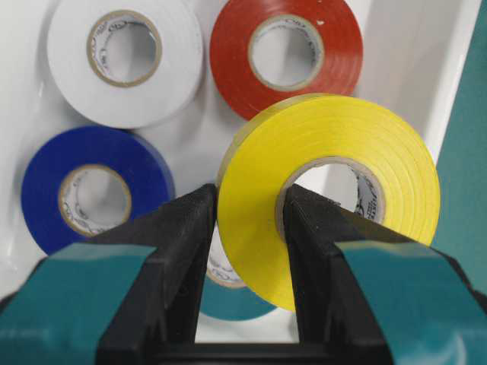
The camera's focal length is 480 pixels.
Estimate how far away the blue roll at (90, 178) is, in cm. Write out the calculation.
True size ≈ 7.4 cm
Edges: (22, 208), (156, 151)
Apparent size = √((156 - 22)² + (208 - 151)²) = 146 px
Depth = focal length × true size / apparent size = 480 × 7.4 / 146 = 24.3 cm
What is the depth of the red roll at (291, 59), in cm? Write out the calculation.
True size ≈ 7.2 cm
Edges: (210, 59), (361, 59)
Apparent size = 361 - 210 = 151 px
Depth = focal length × true size / apparent size = 480 × 7.2 / 151 = 22.9 cm
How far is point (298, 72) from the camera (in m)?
0.251
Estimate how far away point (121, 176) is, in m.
0.242
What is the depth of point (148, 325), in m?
0.072
